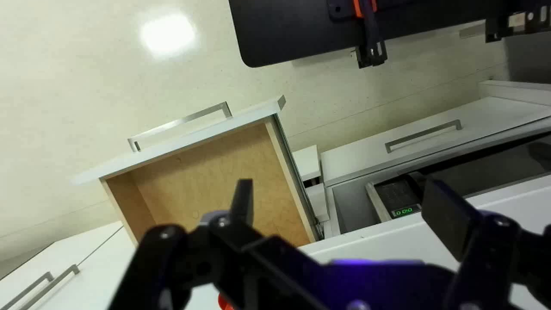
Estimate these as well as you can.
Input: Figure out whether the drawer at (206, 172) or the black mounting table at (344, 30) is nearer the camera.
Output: The black mounting table.
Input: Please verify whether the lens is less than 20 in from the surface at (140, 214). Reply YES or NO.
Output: NO.
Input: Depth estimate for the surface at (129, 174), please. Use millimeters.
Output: 778 mm.
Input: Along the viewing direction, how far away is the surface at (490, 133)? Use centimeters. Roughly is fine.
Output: 93 cm.
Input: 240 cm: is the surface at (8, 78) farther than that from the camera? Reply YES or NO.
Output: NO.
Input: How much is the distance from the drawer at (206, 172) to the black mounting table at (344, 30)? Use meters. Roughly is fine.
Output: 0.46 m.
